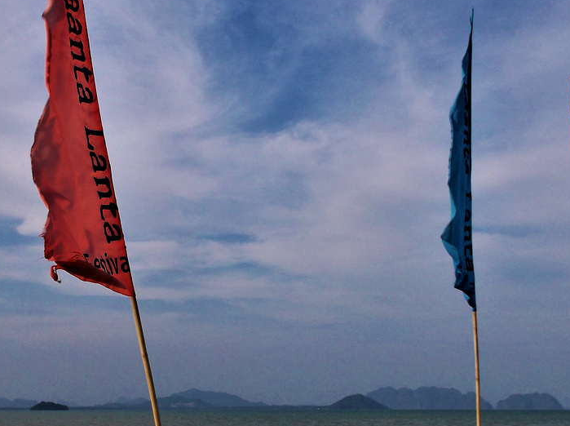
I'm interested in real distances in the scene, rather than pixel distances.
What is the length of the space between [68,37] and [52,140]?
1.07 metres

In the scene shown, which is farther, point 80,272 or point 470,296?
point 470,296

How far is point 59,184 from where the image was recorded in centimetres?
503

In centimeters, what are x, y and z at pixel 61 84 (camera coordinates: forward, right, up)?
(523, -210, 120)

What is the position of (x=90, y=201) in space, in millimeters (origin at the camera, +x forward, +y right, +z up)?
(5237, -1822, 111)

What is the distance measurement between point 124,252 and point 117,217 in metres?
0.35

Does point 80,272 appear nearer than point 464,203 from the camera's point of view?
Yes

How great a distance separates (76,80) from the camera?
535 cm

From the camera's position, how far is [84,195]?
5216 millimetres

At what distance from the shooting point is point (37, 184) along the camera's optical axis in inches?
190

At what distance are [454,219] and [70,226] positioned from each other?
16.0ft

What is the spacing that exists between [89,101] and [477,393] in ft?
19.2

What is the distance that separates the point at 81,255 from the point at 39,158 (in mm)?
934

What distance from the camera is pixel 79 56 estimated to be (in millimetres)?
5416

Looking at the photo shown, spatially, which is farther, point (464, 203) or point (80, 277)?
point (464, 203)

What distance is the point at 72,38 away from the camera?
5.40 metres

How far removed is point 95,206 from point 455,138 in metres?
4.99

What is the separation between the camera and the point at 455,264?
7576 millimetres

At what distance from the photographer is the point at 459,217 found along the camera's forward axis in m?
7.62

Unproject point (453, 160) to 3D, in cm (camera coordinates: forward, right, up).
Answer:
(782, 230, 72)

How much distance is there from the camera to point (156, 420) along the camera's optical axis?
499cm
